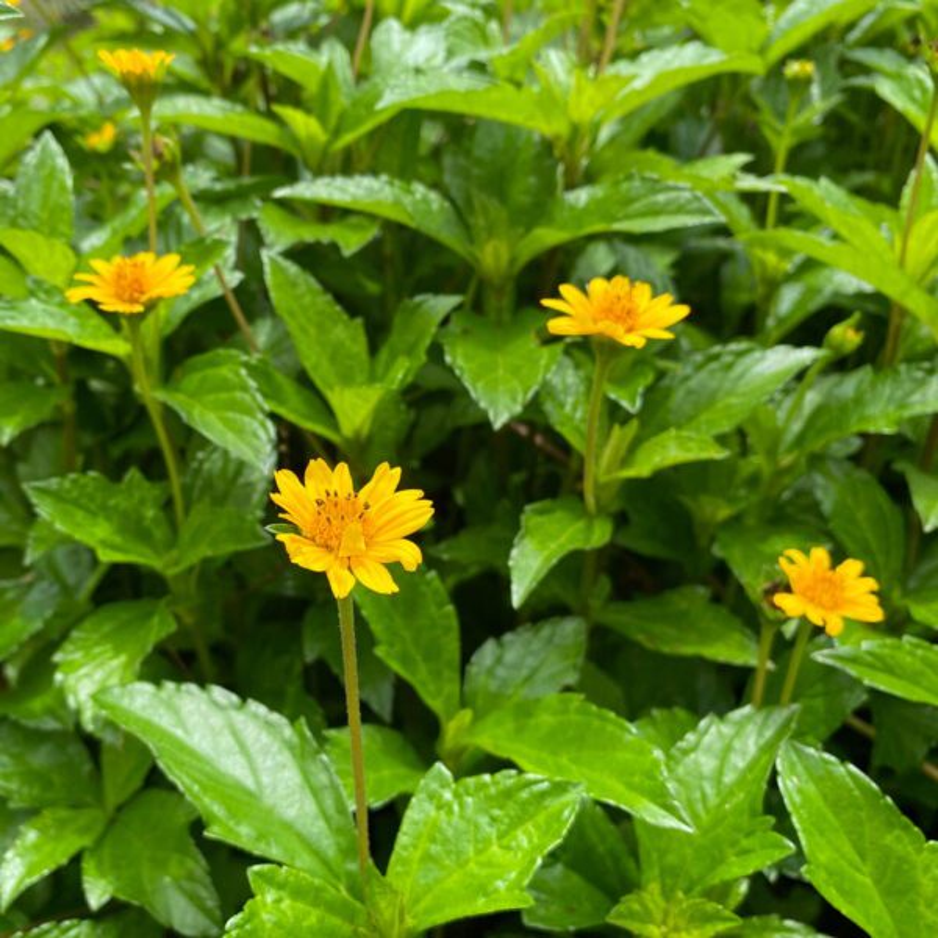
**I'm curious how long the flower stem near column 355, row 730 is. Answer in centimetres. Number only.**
4.3

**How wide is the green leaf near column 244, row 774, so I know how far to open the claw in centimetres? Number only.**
2.3

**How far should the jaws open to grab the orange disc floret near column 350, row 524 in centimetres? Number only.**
2.4

